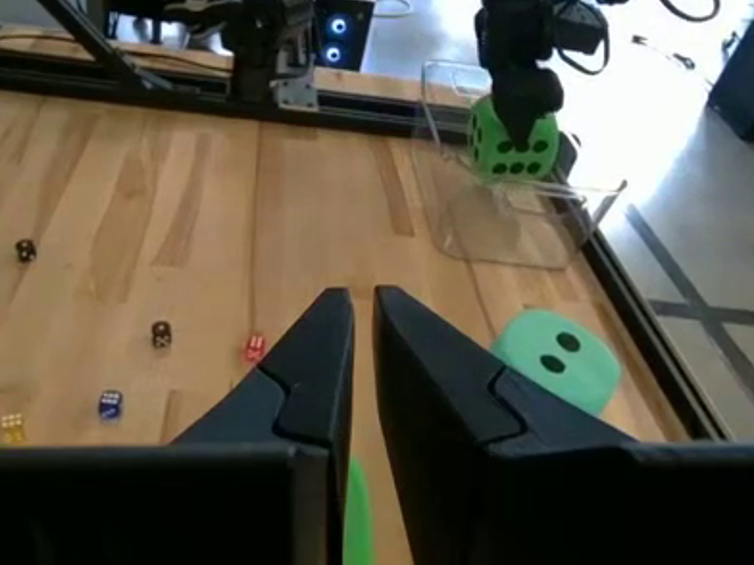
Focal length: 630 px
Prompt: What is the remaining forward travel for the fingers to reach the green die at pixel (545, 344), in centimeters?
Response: 27.8 cm

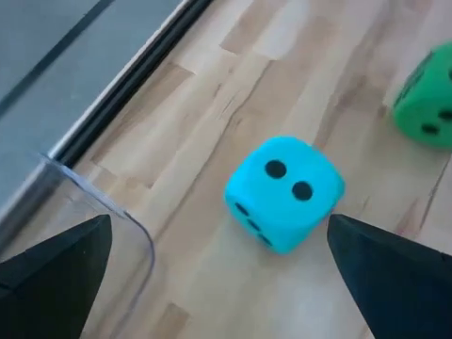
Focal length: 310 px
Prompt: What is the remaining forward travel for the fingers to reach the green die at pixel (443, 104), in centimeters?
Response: 19.6 cm

